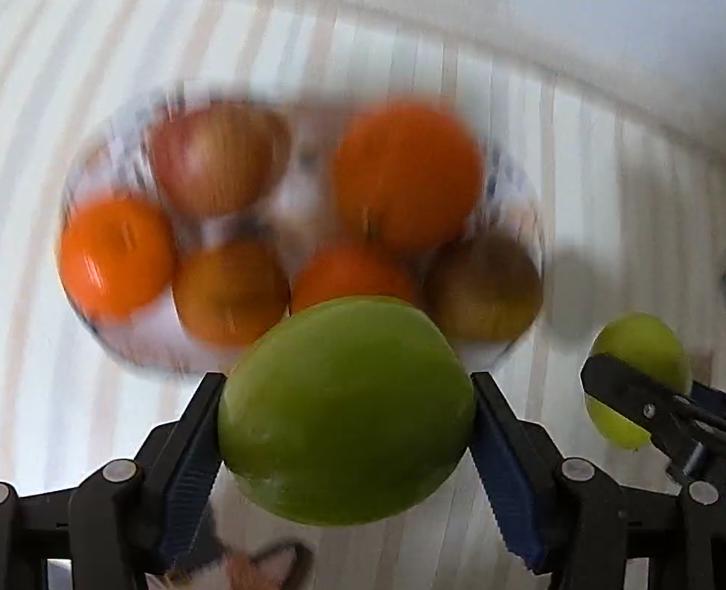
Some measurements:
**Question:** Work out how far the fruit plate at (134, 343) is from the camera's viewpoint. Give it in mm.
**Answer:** 213mm

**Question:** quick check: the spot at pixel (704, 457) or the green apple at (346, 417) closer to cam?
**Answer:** the green apple at (346, 417)

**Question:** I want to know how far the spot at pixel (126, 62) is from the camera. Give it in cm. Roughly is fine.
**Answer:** 25cm

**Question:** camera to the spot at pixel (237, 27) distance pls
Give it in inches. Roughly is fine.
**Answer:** 10in

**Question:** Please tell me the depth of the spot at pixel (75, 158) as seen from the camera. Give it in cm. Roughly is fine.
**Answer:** 23cm

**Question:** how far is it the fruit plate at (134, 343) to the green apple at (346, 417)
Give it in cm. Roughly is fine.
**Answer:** 17cm

